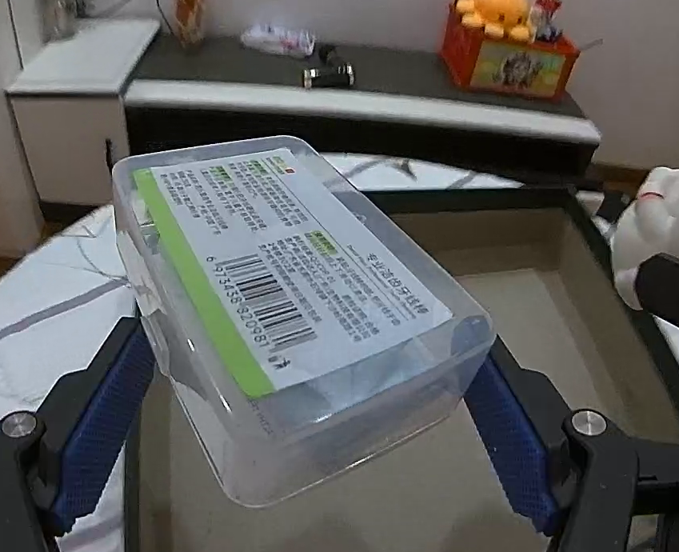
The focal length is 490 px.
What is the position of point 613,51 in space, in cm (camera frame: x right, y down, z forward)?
(91.2, -68.0, 130.2)

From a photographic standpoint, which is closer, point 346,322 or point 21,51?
point 346,322

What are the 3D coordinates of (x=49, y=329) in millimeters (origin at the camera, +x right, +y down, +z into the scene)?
(-168, 37, 252)

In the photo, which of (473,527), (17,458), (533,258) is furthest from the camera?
(533,258)

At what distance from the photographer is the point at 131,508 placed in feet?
0.541

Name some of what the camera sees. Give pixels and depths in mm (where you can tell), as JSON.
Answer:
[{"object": "open black tray", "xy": [615, 348], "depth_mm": 277}, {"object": "clear box", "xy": [293, 307]}]

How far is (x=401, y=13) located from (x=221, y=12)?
1.629 ft

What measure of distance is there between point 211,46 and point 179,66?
0.134 meters

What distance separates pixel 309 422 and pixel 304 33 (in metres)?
1.307

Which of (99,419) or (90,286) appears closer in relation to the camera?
(99,419)

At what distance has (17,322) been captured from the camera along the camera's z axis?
0.250 m

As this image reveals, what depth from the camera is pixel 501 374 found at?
9.4 centimetres

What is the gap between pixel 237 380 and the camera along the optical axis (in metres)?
0.079

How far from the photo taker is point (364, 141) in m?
1.083

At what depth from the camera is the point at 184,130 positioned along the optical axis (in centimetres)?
103.1

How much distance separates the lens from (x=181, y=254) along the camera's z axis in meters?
0.094

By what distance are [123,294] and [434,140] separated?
0.945 m

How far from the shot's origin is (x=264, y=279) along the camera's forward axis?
0.307ft
